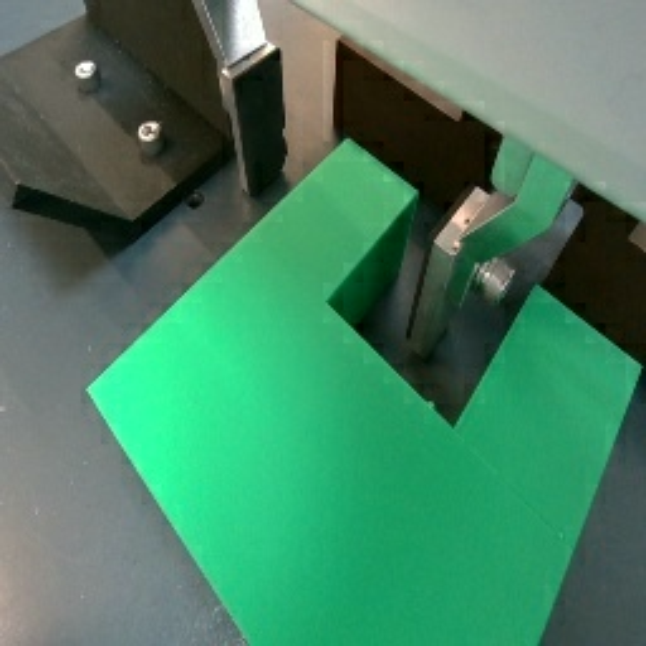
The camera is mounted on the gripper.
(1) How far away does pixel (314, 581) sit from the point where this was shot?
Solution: approx. 8 centimeters
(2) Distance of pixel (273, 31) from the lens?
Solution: approx. 22 centimeters
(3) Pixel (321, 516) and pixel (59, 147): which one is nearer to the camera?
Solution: pixel (321, 516)
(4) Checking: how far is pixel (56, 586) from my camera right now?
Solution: approx. 10 centimeters
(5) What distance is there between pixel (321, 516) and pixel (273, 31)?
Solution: approx. 21 centimeters
